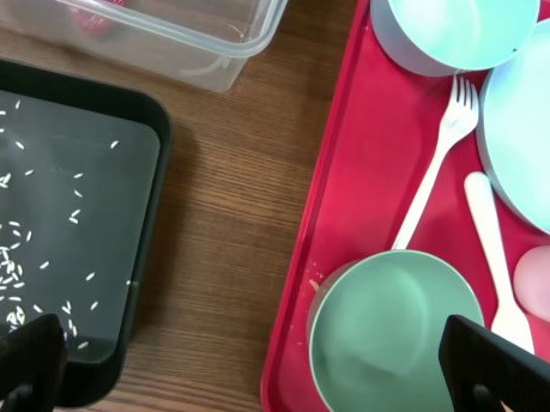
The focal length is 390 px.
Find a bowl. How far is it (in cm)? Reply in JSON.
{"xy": [453, 26], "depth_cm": 31.1}
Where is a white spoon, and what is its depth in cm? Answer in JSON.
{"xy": [509, 323], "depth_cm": 30.0}
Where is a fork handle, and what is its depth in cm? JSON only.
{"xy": [403, 238], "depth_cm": 29.1}
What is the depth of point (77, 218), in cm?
25.8
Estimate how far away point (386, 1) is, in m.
0.258
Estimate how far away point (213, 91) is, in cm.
28.1
